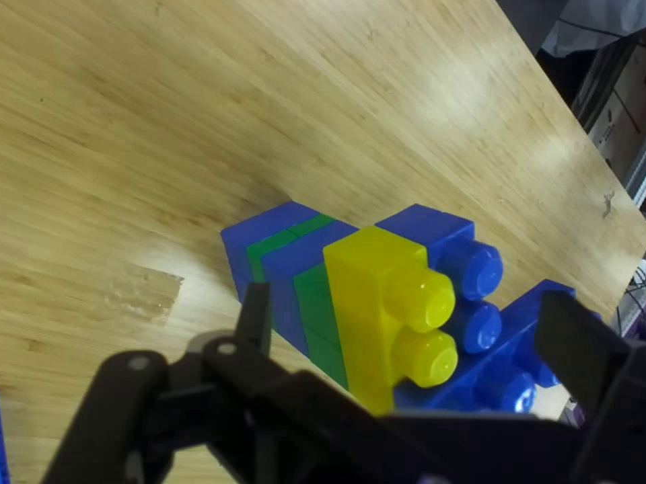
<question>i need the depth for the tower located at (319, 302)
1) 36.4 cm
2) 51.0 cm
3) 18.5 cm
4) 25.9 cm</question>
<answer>4</answer>
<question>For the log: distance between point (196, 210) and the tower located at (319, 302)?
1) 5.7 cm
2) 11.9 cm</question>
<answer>2</answer>
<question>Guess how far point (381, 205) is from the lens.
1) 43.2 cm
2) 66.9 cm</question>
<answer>1</answer>
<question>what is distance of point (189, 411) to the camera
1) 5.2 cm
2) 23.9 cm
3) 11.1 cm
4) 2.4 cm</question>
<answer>3</answer>
